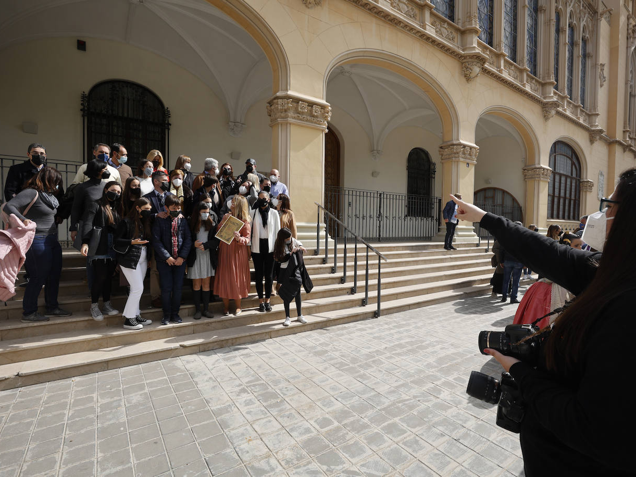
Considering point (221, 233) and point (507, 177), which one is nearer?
point (221, 233)

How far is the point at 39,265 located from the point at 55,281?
311 mm

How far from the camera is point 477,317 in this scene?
627 cm

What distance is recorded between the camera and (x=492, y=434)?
8.83 feet

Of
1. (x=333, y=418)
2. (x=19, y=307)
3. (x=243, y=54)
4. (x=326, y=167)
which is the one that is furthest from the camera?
(x=326, y=167)

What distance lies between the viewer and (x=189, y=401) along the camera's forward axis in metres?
3.22

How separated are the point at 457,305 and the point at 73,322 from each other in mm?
6541

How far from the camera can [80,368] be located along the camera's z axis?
374cm

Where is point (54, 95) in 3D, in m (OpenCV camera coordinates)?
(-6.54, -3.57, 8.76)

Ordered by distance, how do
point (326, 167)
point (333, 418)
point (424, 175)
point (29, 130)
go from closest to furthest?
point (333, 418) → point (29, 130) → point (326, 167) → point (424, 175)

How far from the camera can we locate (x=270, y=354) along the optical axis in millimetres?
4341

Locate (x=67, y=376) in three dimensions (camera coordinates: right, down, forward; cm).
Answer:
(-261, 145, 369)

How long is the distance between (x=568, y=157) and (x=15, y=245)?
21.9 metres

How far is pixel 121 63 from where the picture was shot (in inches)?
374

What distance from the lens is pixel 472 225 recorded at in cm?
1199

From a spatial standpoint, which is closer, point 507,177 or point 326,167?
point 326,167

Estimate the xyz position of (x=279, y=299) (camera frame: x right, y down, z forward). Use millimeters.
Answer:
(-645, 1047, 5902)

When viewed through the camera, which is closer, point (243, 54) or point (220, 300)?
point (220, 300)

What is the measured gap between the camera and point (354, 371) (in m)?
3.85

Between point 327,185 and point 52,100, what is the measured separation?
807 centimetres

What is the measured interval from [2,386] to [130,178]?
2.59 m

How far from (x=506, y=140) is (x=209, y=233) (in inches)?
686

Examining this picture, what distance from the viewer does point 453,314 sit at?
6.40 metres
